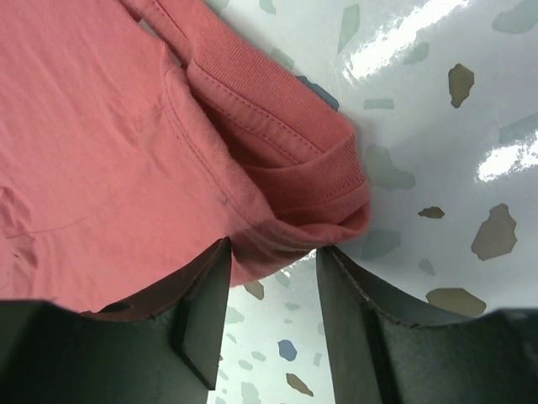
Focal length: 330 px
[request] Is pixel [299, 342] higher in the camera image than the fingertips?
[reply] no
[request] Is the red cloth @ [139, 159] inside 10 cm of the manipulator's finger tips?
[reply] yes
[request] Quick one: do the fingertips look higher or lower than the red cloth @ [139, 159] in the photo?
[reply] lower
